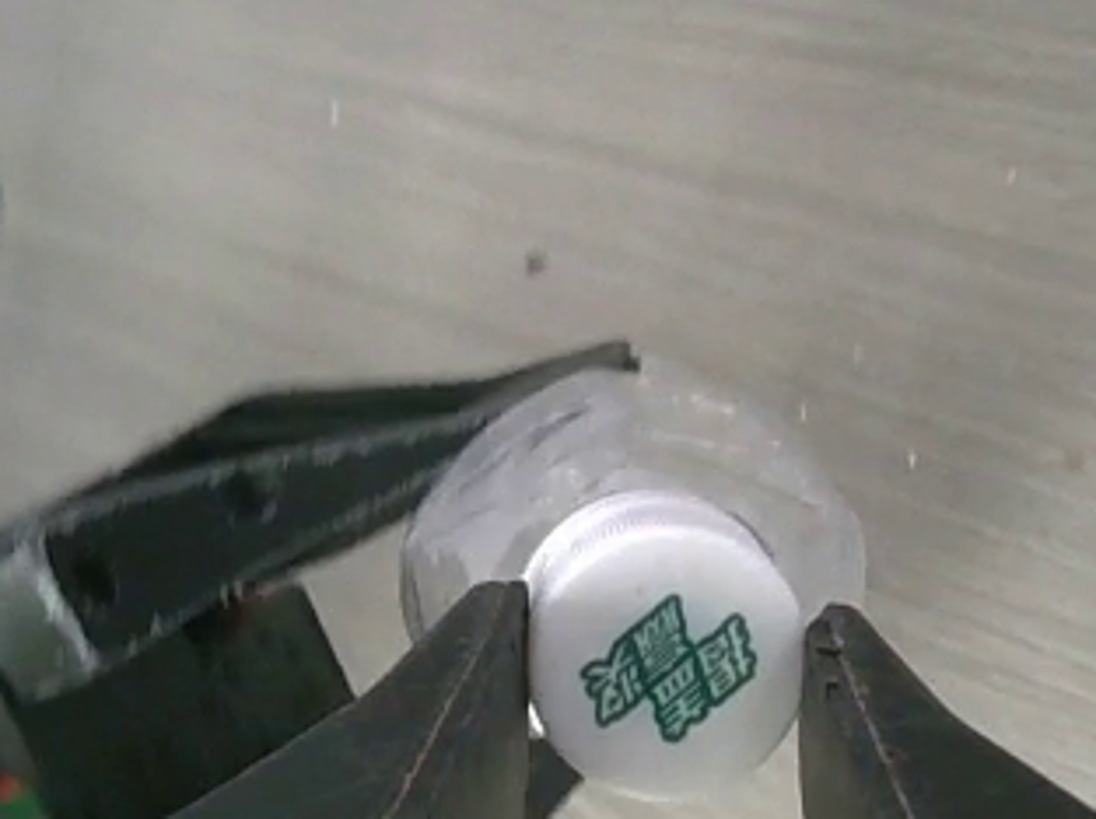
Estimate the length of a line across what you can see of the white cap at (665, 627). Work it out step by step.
Real size ≈ 3.3 cm
Opposite edges: (661, 491), (671, 795)
Apparent size = sqrt((671 - 661)^2 + (795 - 491)^2) = 304 px
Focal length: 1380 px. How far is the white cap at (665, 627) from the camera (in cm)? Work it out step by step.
Depth = focal length * real size / apparent size = 1380 * 3.3 / 304 = 15.0 cm
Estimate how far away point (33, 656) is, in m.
0.18
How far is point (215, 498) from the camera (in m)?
0.20
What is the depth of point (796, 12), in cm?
37.9
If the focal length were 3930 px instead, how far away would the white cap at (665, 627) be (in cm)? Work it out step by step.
Depth = focal length * real size / apparent size = 3930 * 3.3 / 304 = 42.7 cm
